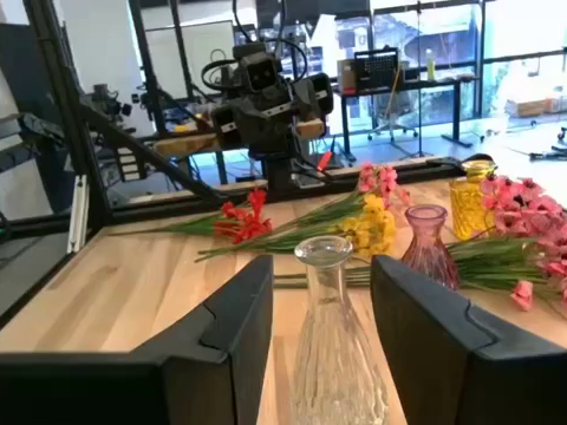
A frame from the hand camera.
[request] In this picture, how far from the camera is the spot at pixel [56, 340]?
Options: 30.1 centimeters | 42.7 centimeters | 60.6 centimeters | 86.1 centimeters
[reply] 42.7 centimeters
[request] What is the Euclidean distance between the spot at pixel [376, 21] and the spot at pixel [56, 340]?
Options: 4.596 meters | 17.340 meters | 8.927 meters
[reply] 4.596 meters
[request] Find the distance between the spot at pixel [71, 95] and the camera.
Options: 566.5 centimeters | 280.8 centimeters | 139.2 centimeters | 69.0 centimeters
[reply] 69.0 centimeters
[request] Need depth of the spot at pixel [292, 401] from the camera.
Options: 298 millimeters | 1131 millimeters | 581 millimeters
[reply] 298 millimeters
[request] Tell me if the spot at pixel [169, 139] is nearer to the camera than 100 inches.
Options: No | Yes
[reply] Yes
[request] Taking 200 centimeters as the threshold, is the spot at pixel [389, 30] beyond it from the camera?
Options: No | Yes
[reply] Yes
